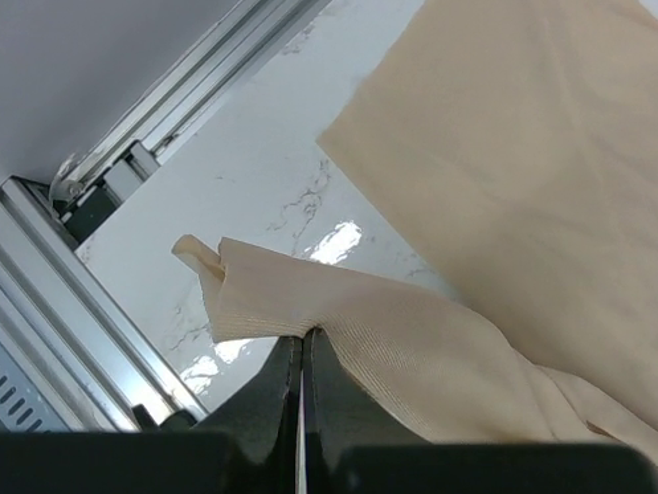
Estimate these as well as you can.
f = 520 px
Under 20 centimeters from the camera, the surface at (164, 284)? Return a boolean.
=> false
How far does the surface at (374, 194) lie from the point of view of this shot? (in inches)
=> 14.2 inches
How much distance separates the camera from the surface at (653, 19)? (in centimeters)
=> 35.0 centimeters
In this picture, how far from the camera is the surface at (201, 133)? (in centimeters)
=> 37.4 centimeters
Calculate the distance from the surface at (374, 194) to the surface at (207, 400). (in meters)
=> 0.187 meters
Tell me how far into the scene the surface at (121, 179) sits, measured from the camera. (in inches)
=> 15.7 inches
